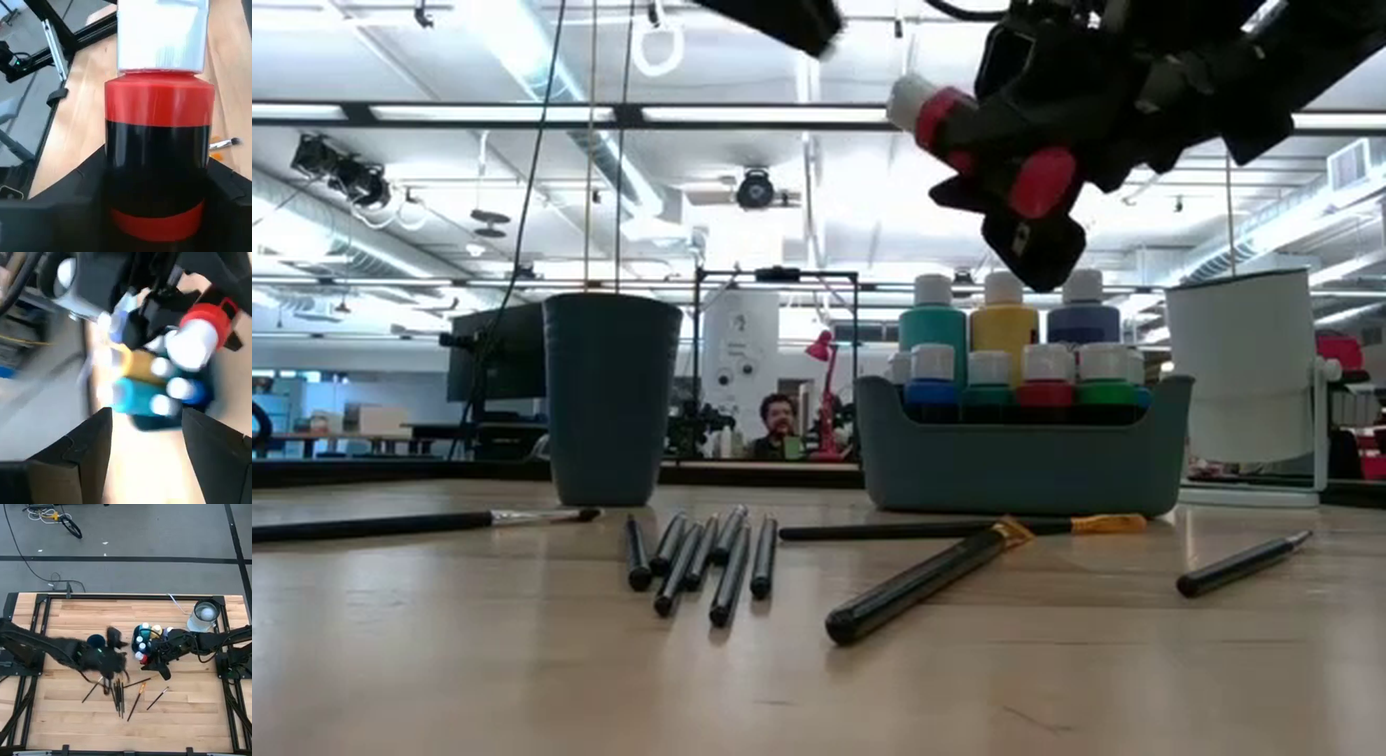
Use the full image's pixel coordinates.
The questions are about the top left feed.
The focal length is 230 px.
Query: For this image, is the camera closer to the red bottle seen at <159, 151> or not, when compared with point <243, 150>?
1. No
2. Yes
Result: 2. Yes
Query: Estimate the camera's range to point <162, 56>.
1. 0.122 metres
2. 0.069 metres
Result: 2. 0.069 metres
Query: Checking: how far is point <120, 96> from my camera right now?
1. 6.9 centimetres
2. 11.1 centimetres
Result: 1. 6.9 centimetres
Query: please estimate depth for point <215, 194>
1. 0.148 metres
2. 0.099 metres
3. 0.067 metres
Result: 3. 0.067 metres
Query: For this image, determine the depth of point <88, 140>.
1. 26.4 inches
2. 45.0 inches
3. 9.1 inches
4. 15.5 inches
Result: 4. 15.5 inches
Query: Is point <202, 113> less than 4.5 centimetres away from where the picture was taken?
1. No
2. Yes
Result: 1. No
